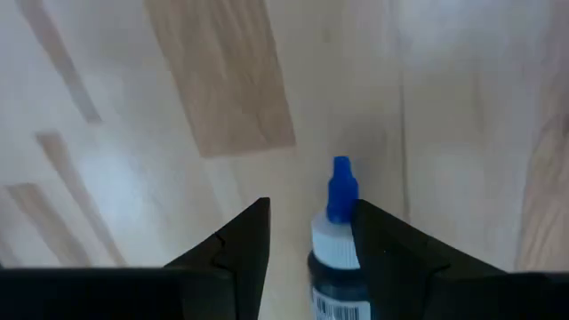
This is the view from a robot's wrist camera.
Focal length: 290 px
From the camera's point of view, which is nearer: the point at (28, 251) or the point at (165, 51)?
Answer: That would be the point at (165, 51).
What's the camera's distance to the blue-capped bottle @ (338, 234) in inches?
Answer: Approximately 4.2 in.
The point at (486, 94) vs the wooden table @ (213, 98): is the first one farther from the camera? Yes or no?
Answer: no
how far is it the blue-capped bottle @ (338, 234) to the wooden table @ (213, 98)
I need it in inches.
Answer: Somewhere around 3.0 in.
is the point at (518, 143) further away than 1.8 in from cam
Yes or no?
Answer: yes
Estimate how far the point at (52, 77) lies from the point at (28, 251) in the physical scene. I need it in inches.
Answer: Roughly 5.5 in.
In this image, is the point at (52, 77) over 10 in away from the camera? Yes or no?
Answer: no
